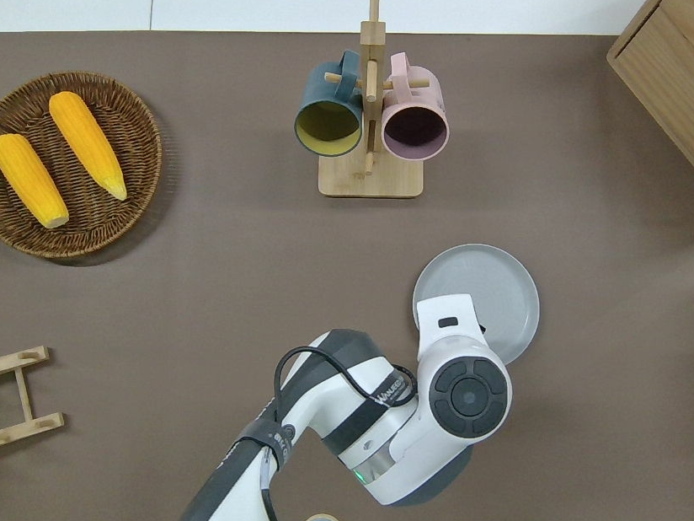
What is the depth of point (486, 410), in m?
0.49
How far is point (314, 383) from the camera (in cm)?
52.2
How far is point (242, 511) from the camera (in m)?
0.42
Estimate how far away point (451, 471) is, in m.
0.54
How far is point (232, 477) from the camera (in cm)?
44.1
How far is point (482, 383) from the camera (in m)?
0.50
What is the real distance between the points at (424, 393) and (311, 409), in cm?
10.0
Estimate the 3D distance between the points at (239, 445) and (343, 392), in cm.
10.3
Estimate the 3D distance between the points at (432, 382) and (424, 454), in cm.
6.8
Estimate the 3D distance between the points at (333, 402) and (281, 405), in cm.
5.1
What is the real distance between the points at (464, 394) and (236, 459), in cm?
19.2
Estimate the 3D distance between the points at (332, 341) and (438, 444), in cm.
13.4
